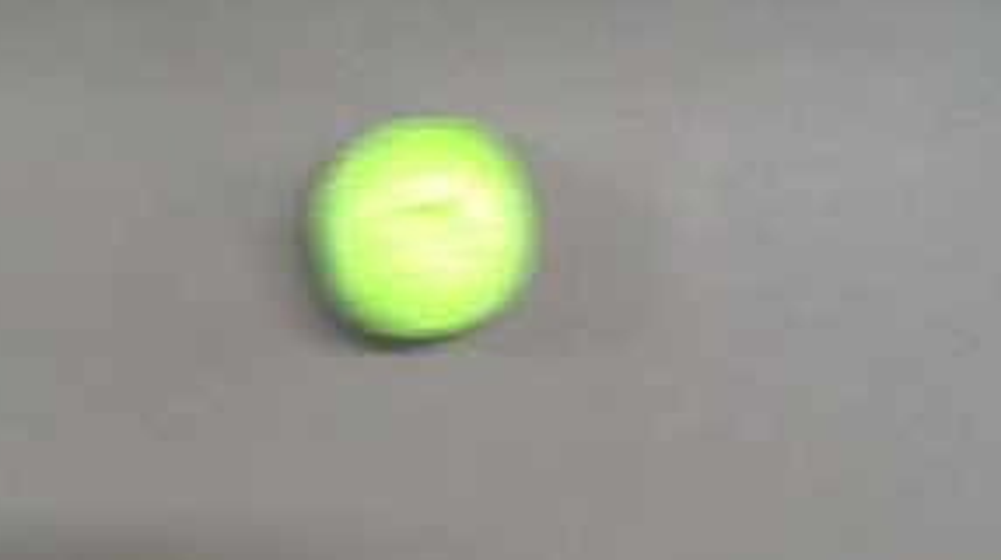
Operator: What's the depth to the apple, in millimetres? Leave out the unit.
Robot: 415
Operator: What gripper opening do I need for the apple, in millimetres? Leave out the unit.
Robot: 73
